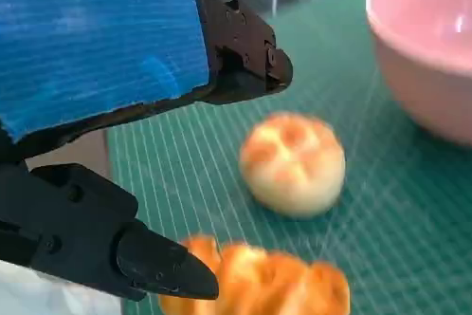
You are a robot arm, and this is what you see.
Jaw opening for the bun?
1: 75 mm
2: 218 mm
3: 44 mm
4: 128 mm
1

Given the loaf and the bun, return the one farther from the camera.
1: the bun
2: the loaf
1

